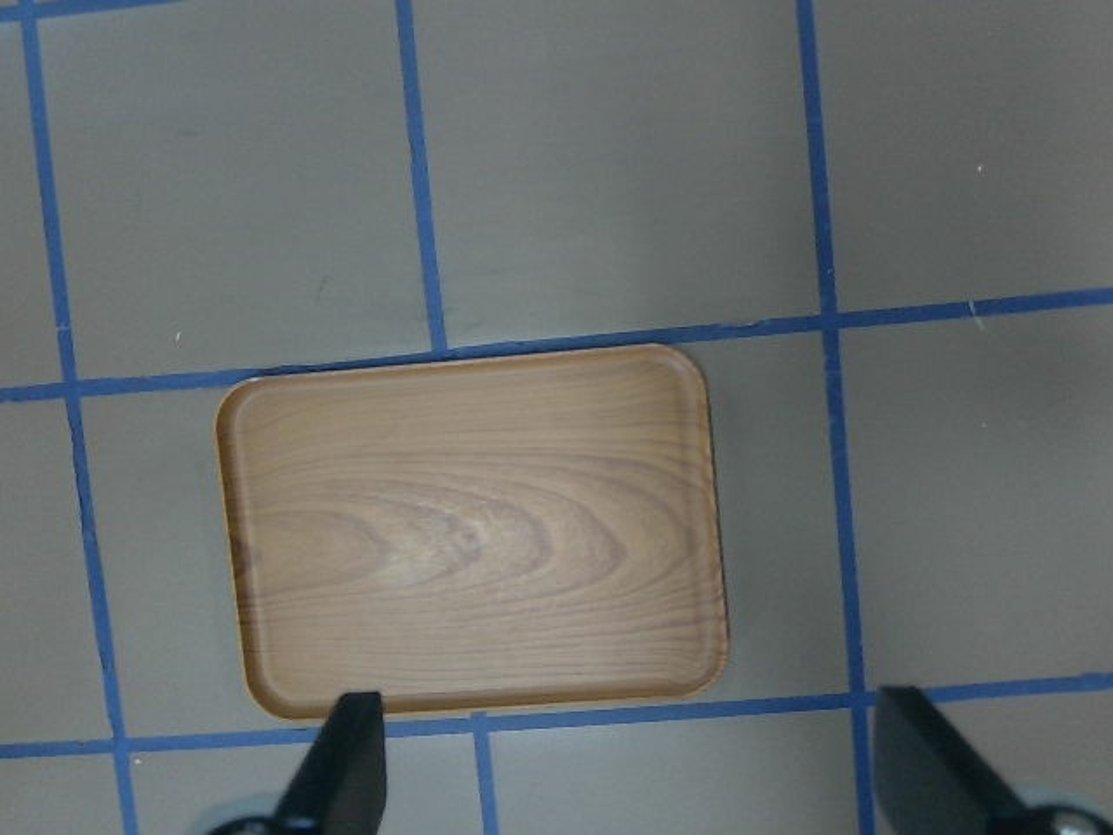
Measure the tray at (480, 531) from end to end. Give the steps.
Actual span ≈ 31.1 cm
Edges: (232, 557), (716, 515)
Apparent span = sqrt((716 - 232)^2 + (557 - 515)^2) = 486 px
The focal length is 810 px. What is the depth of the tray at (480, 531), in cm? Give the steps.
Distance = focal length * actual span / apparent span = 810 * 31.1 / 486 = 51.8 cm
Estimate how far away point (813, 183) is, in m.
0.493
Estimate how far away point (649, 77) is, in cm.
49.4
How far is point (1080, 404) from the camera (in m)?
0.495
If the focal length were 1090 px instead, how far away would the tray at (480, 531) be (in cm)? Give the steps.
Distance = focal length * actual span / apparent span = 1090 * 31.1 / 486 = 69.8 cm
